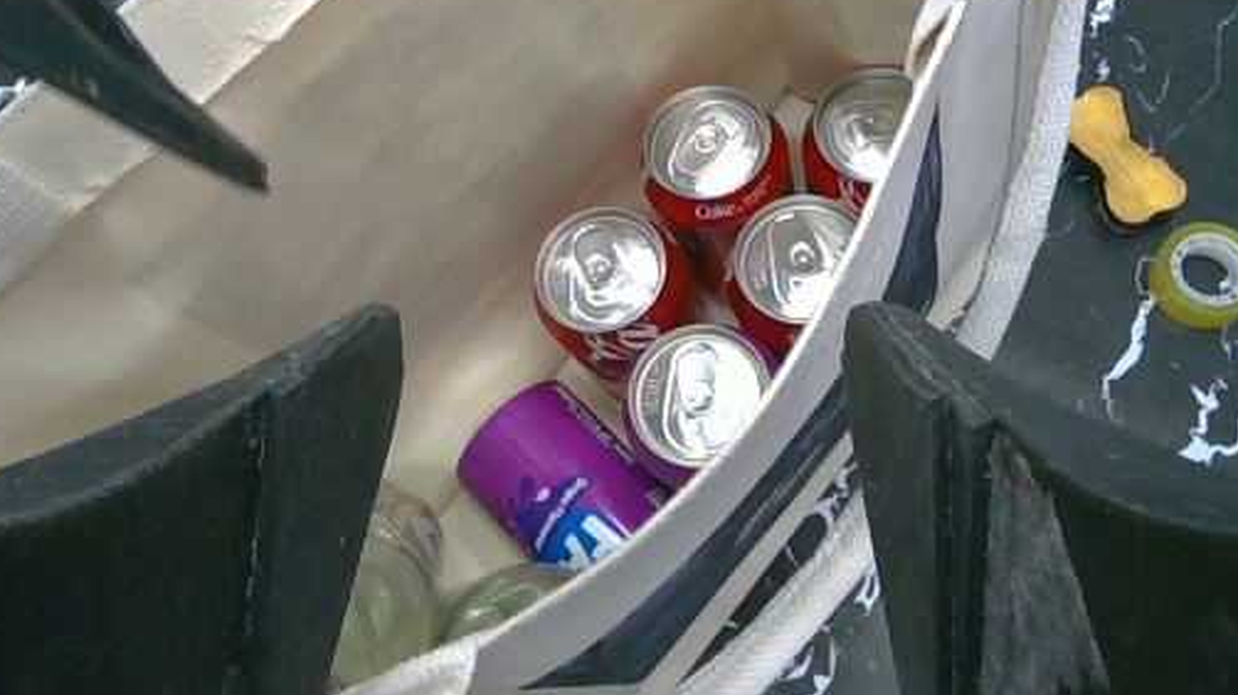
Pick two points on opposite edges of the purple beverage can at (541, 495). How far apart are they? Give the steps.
Actual size: about 6.1 cm
Endpoints: (505, 532), (608, 429)
Size in pixels = sqrt((608 - 505)^2 + (532 - 429)^2) = 146 px
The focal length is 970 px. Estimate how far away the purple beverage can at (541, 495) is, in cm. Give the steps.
Depth = focal length * actual size / size in pixels = 970 * 6.1 / 146 = 40.5 cm
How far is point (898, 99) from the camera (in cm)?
39.3
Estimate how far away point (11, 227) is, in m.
0.228
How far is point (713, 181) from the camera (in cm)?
39.8
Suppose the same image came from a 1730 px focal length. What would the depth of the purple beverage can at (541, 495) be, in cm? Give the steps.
Depth = focal length * actual size / size in pixels = 1730 * 6.1 / 146 = 72.3 cm
